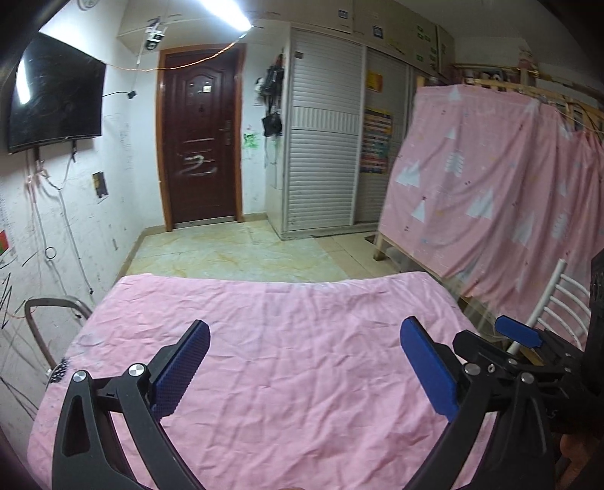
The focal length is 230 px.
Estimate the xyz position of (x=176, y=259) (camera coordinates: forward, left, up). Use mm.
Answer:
(1821, 1115, -18)

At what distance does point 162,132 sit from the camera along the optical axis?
70.62 inches

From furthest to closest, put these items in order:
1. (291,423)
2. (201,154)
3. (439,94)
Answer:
(201,154), (439,94), (291,423)

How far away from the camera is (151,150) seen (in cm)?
182.5

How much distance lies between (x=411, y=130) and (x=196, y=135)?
2042 mm

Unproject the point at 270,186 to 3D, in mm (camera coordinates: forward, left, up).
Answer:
(2277, 337, 718)

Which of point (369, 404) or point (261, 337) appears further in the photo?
point (261, 337)

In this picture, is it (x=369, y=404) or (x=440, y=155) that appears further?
(x=440, y=155)

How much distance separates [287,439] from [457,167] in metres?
1.61

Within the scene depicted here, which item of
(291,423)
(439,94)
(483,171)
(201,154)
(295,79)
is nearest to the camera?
(291,423)

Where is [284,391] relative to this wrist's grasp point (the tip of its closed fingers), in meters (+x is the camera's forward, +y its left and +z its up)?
(0.074, 0.019, -0.100)

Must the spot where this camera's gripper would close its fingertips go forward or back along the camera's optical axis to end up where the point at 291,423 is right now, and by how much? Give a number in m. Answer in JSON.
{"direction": "forward", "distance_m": 0.042}

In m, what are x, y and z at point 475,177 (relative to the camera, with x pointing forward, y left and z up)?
(1.073, -1.054, 0.490)

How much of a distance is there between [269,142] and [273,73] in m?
0.72

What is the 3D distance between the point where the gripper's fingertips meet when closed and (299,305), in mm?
192

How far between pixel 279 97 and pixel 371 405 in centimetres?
207.6

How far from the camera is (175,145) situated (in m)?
1.95

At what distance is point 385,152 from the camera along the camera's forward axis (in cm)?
217.9

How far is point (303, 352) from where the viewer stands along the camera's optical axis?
250 millimetres

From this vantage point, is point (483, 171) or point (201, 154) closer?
point (483, 171)

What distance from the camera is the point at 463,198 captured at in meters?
1.16

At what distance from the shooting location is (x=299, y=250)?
6.755 ft

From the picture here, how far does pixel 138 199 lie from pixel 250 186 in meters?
1.30

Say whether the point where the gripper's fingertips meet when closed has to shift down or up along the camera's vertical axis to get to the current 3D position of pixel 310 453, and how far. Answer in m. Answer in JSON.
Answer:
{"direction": "down", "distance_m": 0.132}

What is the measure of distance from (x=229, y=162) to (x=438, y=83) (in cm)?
258.6

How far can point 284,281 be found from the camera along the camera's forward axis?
1.66m

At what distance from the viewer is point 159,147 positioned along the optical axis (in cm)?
184.2
